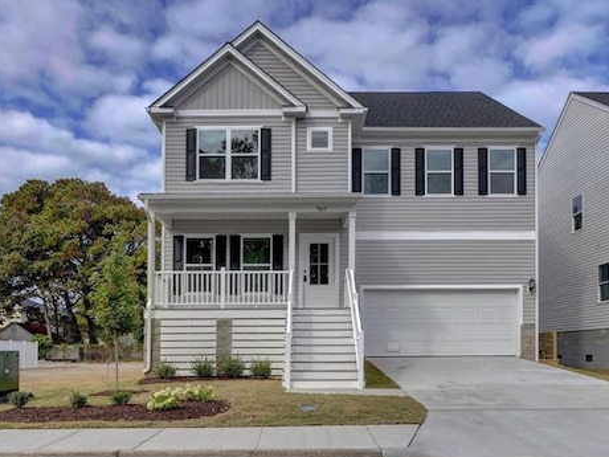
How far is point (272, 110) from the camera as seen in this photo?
19893mm

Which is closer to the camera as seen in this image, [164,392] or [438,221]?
[164,392]

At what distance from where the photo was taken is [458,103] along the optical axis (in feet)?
77.3

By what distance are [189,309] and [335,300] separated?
14.0ft

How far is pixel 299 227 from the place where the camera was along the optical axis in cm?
2041

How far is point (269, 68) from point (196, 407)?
36.4 ft

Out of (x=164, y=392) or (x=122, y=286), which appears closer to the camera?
(x=164, y=392)

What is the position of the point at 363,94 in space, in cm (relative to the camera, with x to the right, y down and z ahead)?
(197, -447, 2472)

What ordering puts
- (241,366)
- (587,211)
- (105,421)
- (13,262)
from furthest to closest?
1. (13,262)
2. (587,211)
3. (241,366)
4. (105,421)

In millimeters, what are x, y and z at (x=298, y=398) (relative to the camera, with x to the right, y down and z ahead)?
(-106, 3033, 13326)

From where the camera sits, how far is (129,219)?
4520 cm

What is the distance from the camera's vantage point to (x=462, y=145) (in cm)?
2157

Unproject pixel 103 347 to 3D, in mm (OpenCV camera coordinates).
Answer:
(-10773, 6395, 40071)

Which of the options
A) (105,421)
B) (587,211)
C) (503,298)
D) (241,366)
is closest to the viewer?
(105,421)

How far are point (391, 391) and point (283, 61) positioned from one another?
33.4ft

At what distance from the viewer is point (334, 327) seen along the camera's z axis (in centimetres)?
1712

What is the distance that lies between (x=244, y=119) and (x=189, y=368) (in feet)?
22.0

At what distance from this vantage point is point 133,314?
14.9 meters

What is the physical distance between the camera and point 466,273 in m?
21.2

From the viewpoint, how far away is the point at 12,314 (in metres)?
47.0

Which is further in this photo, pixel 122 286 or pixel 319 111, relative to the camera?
pixel 319 111

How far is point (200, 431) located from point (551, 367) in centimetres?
1134

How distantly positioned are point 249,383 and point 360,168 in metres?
8.07
